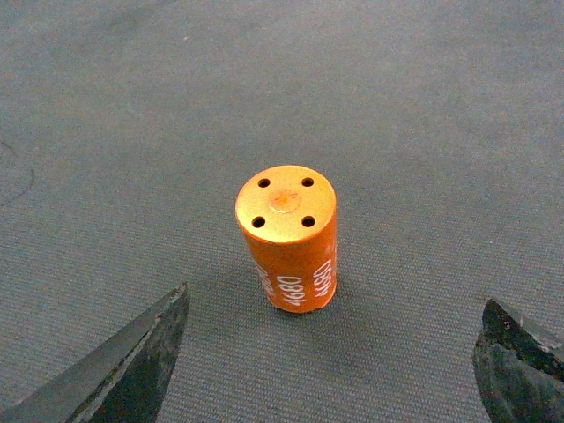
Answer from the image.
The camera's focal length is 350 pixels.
Prompt: How far from the camera would you say point (261,391) is? Round it. Write numbers in words.
Response: nineteen centimetres

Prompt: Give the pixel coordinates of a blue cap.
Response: no blue cap in this image

